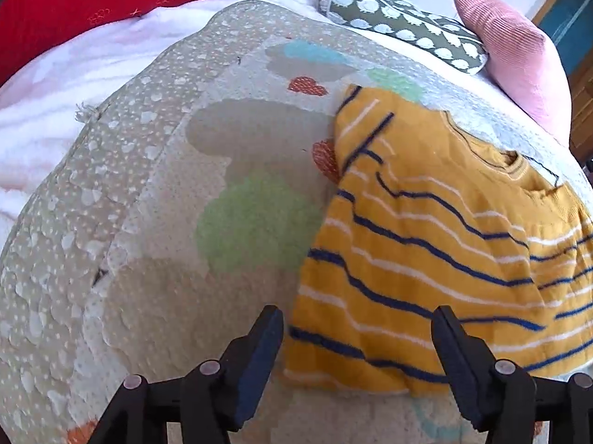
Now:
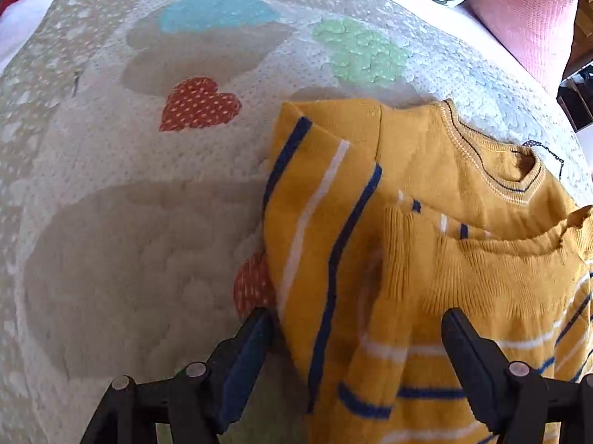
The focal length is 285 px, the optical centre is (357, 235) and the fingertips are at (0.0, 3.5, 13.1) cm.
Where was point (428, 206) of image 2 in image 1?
[418, 160]
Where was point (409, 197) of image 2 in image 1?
[401, 151]
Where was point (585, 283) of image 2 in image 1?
[570, 238]
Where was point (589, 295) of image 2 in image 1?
[576, 247]
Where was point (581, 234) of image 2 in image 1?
[559, 201]
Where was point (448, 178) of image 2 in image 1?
[441, 143]
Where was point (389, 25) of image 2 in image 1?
[415, 75]
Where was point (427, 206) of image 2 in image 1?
[416, 160]
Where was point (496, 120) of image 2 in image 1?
[490, 136]
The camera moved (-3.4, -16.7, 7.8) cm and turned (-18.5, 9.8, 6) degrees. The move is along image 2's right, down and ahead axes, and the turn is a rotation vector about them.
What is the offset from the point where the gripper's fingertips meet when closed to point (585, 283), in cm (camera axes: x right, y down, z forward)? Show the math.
Same point in image 1: (570, 238)
Lens distortion: too large to triangulate
Depth ≈ 22.6 cm
Right of the camera ≈ 24.0 cm
Down from the camera ≈ 5.1 cm
From the fingertips = (right, down, depth) - fingertips = (24.0, 5.1, 22.6) - (0.0, 3.5, 13.1) = (24.0, 1.6, 9.5) cm
Between the fingers? no
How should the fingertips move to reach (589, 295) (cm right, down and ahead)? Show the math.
Same point in image 1: (576, 247)
Lens distortion: too large to triangulate
Depth ≈ 21.9 cm
Right of the camera ≈ 24.3 cm
Down from the camera ≈ 6.3 cm
From the fingertips = (right, down, depth) - fingertips = (24.3, 6.3, 21.9) - (0.0, 3.5, 13.1) = (24.3, 2.8, 8.8) cm
Between the fingers? no
